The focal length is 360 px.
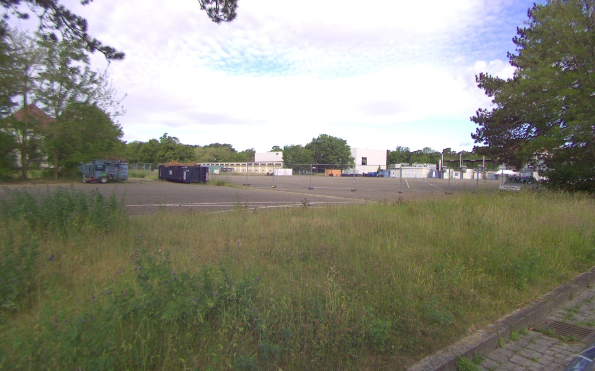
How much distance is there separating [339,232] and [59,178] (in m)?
25.2

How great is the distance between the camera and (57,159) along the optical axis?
82.4 ft

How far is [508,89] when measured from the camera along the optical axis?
83.7ft

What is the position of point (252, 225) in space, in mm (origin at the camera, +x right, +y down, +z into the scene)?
(-860, 733, 6908)

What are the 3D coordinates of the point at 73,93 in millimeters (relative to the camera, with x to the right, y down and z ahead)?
(-16407, -6493, 26289)

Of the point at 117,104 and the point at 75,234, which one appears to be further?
the point at 117,104

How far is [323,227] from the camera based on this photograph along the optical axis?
23.3 feet

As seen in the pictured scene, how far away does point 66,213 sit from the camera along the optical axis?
5.20 m

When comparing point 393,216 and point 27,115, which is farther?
point 27,115

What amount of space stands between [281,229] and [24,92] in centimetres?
2464

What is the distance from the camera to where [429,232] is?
7.11 meters

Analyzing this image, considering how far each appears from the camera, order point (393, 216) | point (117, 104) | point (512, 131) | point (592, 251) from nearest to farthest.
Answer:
1. point (592, 251)
2. point (393, 216)
3. point (117, 104)
4. point (512, 131)

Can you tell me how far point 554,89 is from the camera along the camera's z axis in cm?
2519

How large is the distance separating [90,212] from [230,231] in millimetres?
2153

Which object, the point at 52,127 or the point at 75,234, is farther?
the point at 52,127

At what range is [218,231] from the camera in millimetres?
6534

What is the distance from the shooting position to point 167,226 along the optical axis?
680 centimetres

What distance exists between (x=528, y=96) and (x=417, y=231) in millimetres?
24053

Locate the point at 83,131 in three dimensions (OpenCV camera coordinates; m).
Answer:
(-13.53, -3.32, 22.87)

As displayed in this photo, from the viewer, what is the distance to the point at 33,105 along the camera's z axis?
25.0m

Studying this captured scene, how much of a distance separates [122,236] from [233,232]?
179cm

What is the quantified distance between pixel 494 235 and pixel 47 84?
2955cm

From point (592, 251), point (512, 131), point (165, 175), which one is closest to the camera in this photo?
point (592, 251)
